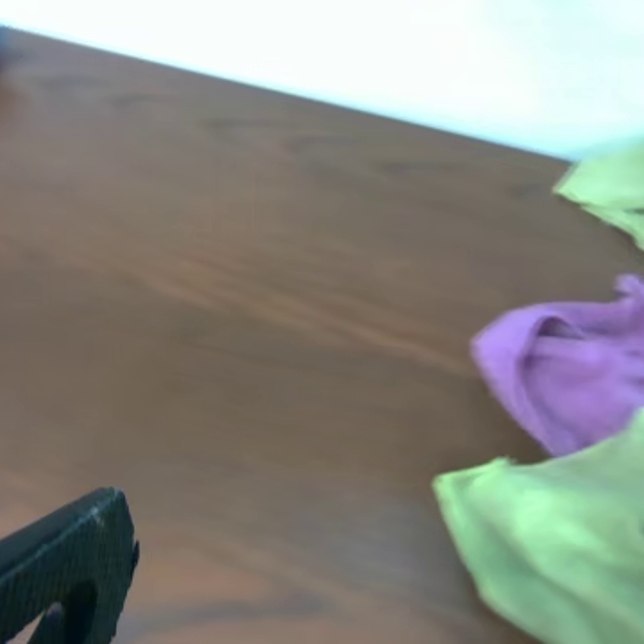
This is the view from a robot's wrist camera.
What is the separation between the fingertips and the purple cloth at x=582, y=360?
My estimate: 326 millimeters.
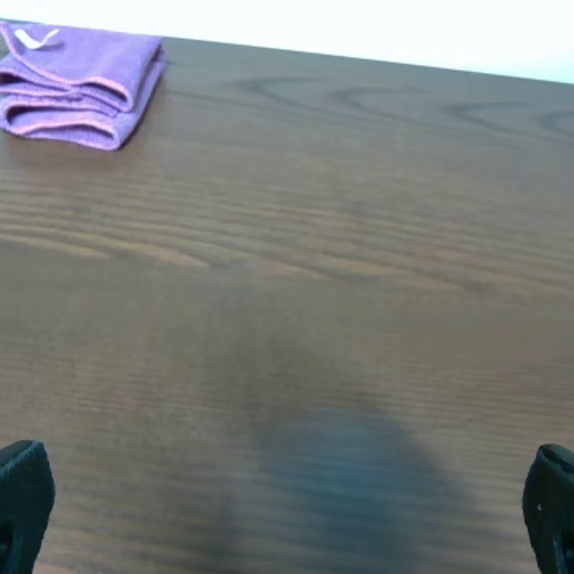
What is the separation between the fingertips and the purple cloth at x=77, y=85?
My estimate: 368 millimeters.
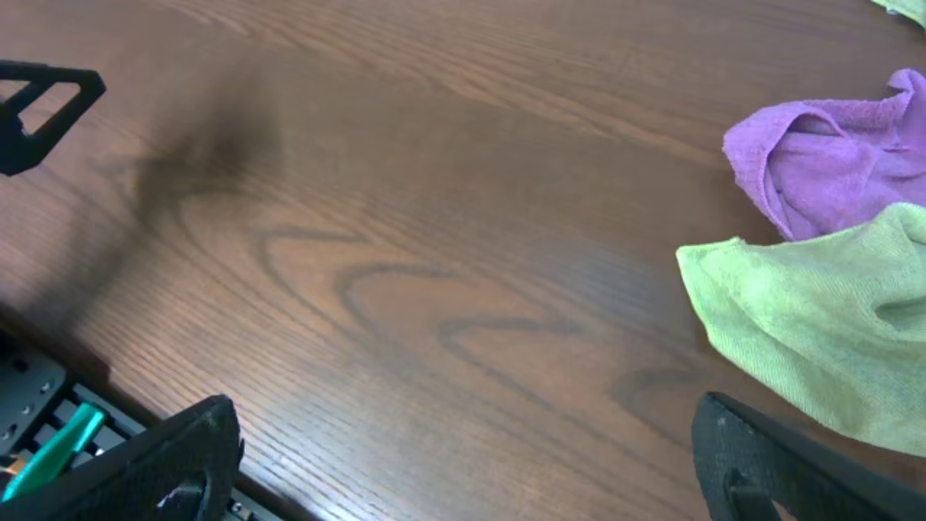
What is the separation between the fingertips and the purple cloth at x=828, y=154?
My estimate: 387 millimeters.
